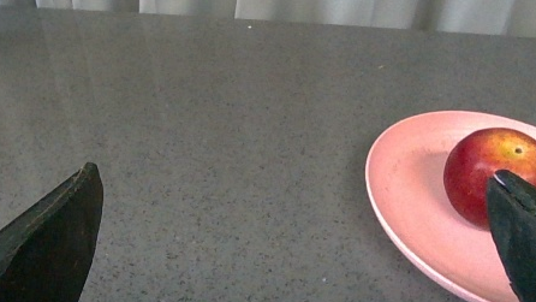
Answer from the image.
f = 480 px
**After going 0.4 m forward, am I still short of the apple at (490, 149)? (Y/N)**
N

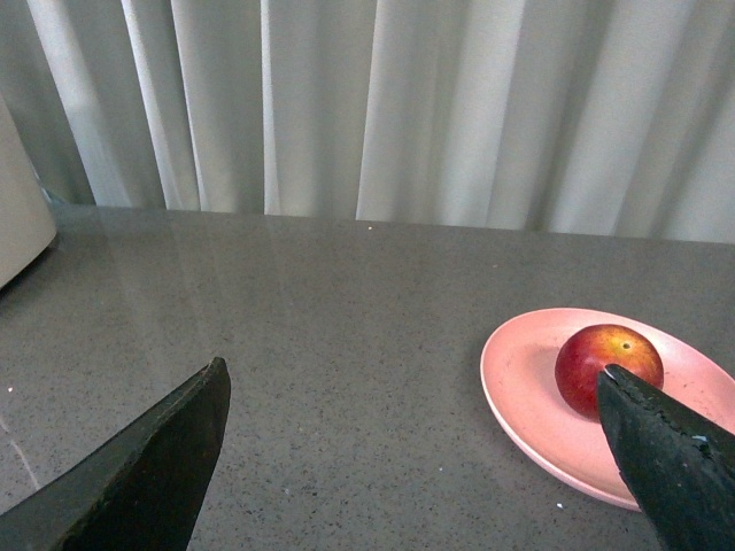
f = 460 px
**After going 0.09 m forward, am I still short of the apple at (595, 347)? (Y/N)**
Y

